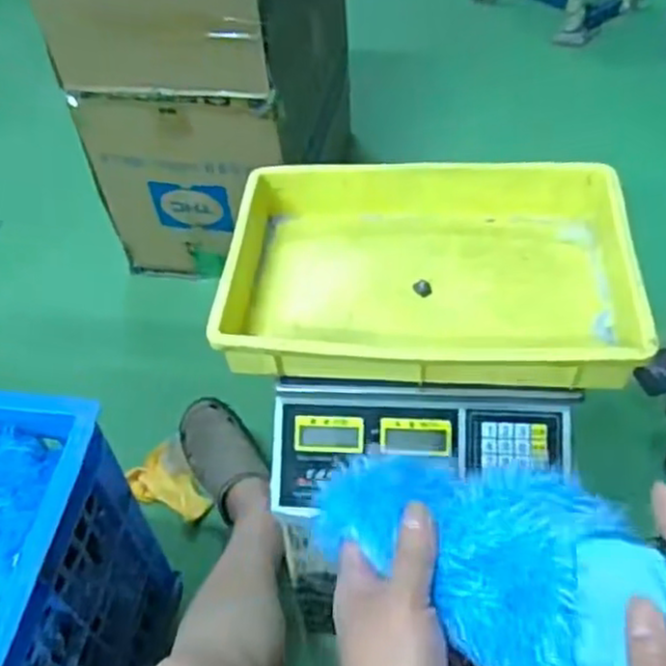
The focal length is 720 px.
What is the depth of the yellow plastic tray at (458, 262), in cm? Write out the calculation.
Edges: (205, 327), (655, 324)
Actual span ≈ 42.0 cm
Span in the image = √((655 − 205)² + (327 − 324)²) = 450 px
Depth = focal length × actual span / span in the image = 720 × 42.0 / 450 = 67.2 cm
